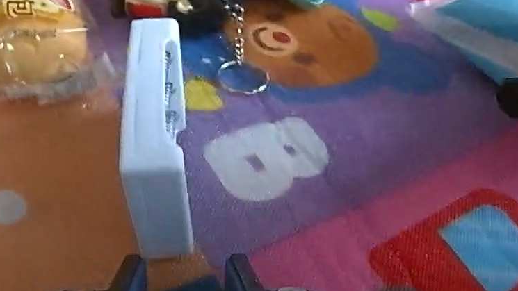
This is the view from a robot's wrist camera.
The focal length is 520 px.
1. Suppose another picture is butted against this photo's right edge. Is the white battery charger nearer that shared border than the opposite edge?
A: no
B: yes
A
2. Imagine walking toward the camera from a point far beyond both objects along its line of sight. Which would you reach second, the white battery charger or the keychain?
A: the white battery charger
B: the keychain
A
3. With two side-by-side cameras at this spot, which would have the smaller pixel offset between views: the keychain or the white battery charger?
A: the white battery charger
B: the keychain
B
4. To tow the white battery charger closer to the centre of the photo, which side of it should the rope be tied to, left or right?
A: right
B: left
A
